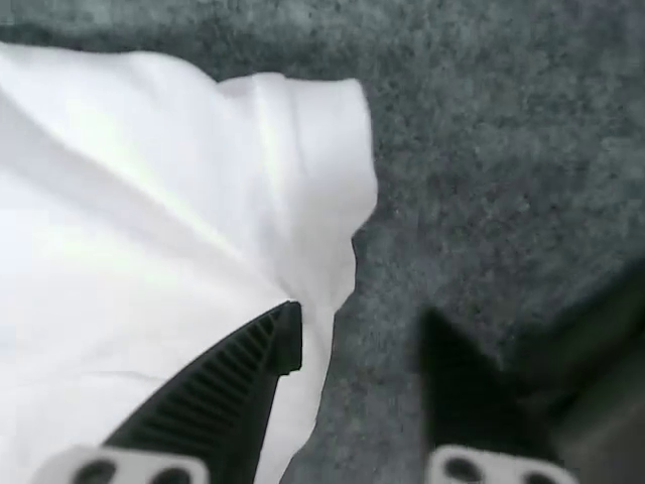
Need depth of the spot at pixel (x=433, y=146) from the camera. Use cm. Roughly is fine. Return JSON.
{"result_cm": 14}
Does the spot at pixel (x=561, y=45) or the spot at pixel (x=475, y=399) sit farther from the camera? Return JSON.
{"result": "spot at pixel (x=561, y=45)"}
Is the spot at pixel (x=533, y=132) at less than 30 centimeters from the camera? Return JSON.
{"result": true}
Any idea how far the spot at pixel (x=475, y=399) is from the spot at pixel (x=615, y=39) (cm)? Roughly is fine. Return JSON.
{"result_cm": 12}
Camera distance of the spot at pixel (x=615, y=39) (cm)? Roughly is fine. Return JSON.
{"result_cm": 13}
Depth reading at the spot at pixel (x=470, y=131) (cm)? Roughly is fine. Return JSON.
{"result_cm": 14}
